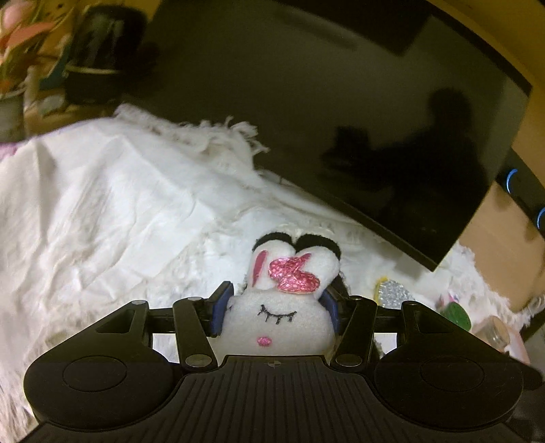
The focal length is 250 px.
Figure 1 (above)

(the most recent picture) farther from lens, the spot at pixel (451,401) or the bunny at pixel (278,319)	bunny at pixel (278,319)
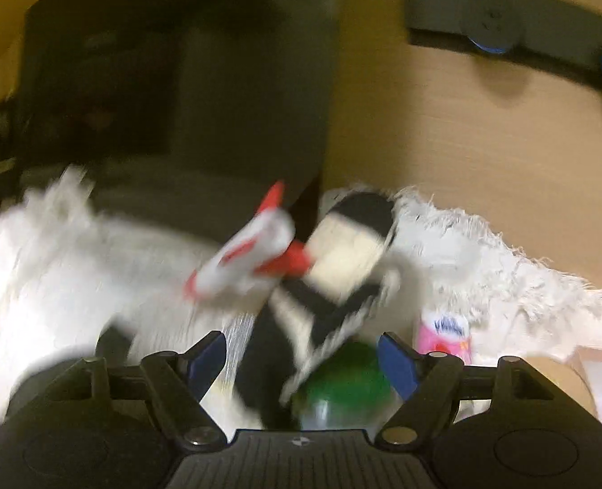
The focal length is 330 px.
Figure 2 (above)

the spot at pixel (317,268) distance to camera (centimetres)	22.1
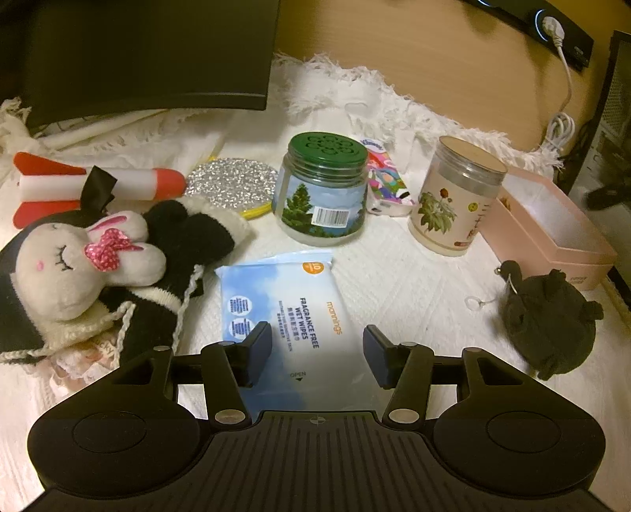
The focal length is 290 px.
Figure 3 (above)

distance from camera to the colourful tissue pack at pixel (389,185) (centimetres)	30.5
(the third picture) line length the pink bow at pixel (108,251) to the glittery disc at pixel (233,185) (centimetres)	16.6
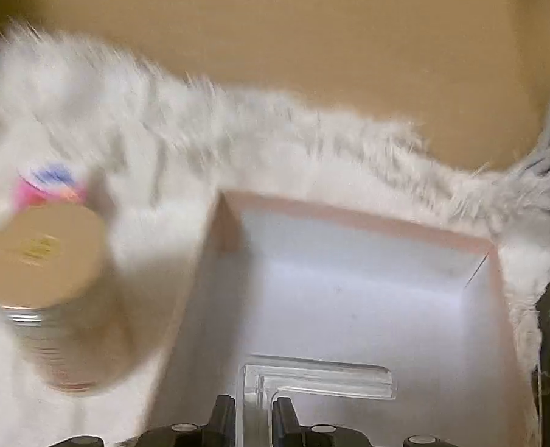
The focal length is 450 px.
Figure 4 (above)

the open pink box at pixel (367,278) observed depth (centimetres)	34.1
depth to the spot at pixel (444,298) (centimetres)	34.1
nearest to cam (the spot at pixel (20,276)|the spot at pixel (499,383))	spot at pixel (20,276)
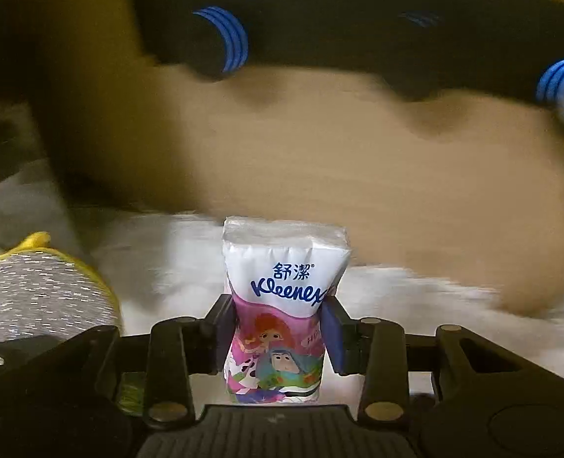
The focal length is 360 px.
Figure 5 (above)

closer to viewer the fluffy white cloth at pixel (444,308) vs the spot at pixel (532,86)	spot at pixel (532,86)
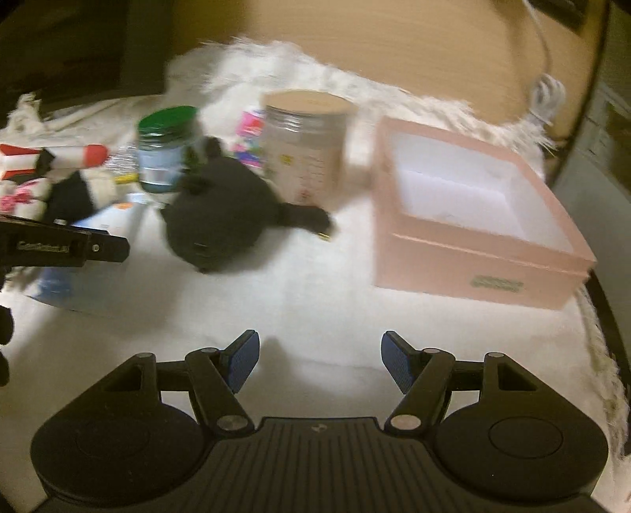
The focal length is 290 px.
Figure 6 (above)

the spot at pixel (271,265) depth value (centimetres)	22.3
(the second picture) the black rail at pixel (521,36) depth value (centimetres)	22.0
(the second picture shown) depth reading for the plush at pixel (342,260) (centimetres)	21.6
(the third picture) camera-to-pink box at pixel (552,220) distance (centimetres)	37.1
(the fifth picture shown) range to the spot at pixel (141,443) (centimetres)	5.0
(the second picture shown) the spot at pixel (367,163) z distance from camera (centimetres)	35.3
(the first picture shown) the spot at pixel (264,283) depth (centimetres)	12.5
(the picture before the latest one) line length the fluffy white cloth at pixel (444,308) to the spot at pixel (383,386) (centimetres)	33.3
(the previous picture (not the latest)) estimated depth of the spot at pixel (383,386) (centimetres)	6.5
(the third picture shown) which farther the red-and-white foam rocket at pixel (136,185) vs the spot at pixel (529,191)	spot at pixel (529,191)
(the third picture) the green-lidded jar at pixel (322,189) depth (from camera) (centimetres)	21.3
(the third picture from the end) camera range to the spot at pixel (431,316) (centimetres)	33.4
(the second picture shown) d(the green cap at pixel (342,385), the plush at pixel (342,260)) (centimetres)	7.9
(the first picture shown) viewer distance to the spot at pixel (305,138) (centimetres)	39.0
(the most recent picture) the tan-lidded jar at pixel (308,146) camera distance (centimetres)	20.4
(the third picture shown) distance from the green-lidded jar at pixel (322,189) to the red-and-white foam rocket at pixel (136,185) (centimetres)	15.8
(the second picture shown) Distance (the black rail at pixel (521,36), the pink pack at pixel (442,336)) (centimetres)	29.5
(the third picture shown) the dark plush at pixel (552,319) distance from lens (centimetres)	15.7
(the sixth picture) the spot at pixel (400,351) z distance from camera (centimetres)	10.6
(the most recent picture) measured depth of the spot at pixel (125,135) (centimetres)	33.3
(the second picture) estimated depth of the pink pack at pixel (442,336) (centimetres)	26.6
